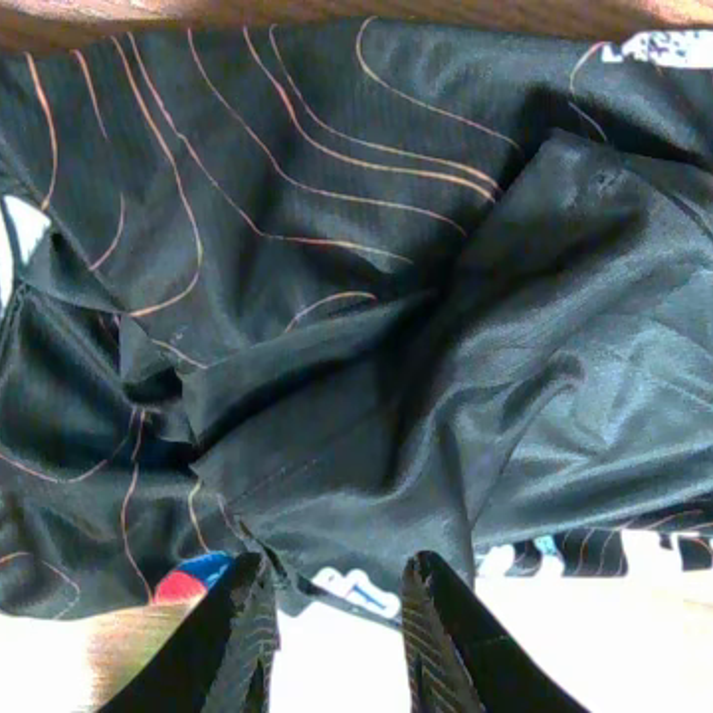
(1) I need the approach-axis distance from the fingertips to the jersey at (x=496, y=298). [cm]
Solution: 8.6
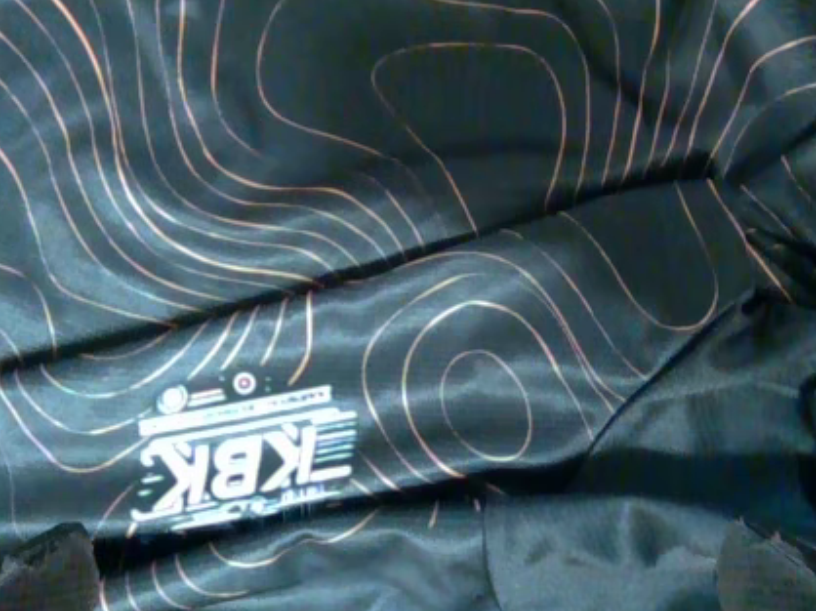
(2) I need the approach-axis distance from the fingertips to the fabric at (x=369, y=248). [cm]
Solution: 13.2
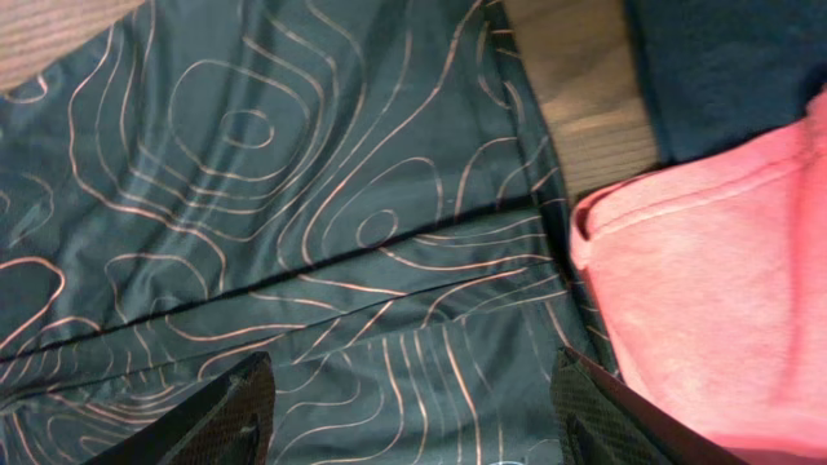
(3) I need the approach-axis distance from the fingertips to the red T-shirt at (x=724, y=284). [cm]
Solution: 8.4
